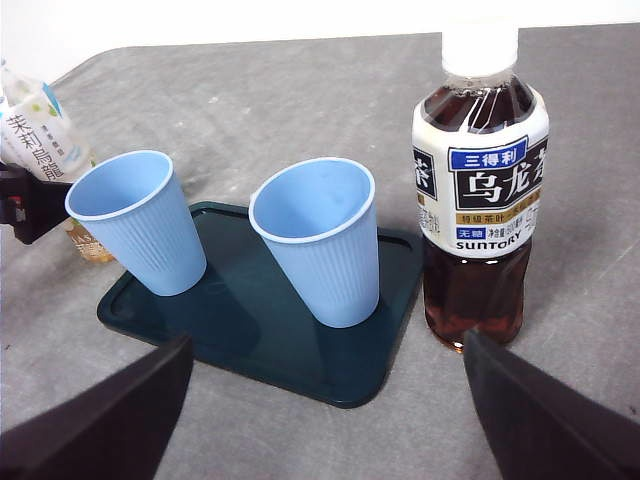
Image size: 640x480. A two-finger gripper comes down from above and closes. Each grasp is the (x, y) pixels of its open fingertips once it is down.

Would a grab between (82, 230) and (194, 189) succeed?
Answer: Yes

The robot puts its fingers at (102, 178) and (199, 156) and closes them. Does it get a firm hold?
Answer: No

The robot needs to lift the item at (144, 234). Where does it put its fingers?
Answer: [[81, 239], [189, 181]]

